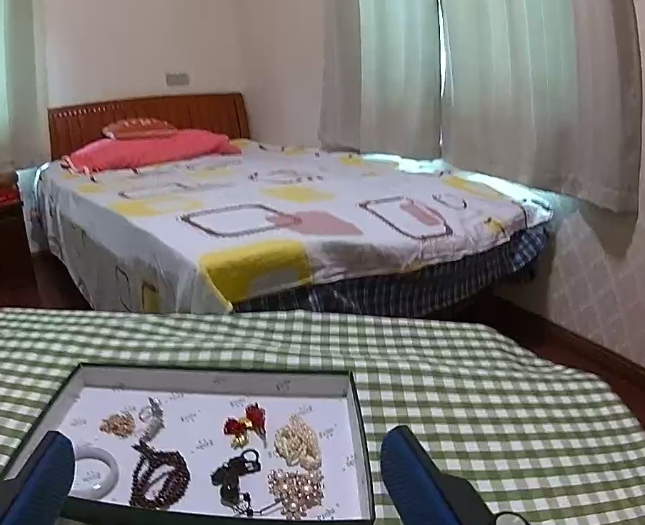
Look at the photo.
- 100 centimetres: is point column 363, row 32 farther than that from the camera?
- yes
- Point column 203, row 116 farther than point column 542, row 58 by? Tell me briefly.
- Roughly 143 centimetres farther from the camera.
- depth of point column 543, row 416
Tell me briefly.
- Approximately 47 centimetres.
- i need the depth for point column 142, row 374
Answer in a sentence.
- Point column 142, row 374 sits about 47 centimetres away.
